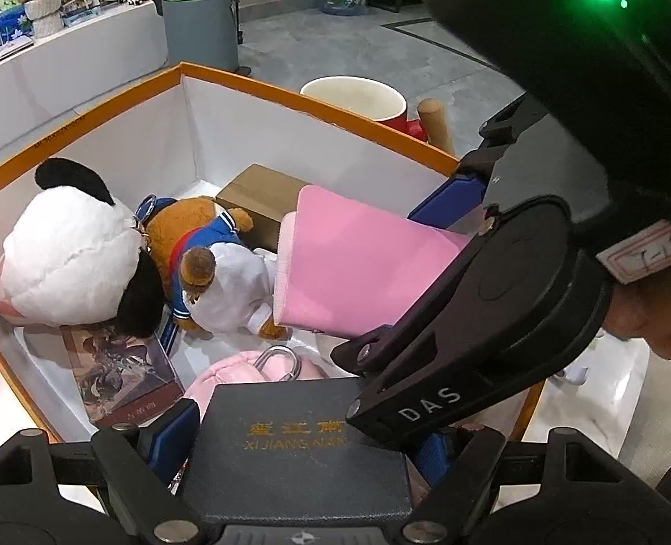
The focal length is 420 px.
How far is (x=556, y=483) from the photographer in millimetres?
67

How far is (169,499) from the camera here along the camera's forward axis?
6.5 cm

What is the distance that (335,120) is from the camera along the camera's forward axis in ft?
0.687

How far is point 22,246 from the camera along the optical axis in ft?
0.484

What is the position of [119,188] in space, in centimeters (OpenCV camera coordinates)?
(-13.3, -5.5, 23.6)

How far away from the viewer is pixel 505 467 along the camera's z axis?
86mm

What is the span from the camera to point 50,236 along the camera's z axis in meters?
0.150

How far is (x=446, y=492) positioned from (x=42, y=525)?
73 mm

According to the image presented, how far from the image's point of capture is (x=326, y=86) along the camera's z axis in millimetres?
266

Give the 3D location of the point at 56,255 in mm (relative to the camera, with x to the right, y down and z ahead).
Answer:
(-117, -10, 150)

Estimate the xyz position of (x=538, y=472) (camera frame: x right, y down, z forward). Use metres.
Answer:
(0.050, 0.046, 0.084)

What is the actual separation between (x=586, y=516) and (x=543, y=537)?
0.42 inches

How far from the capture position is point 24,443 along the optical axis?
7.1 centimetres

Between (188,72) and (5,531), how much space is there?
25.9 cm

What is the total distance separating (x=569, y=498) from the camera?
60mm
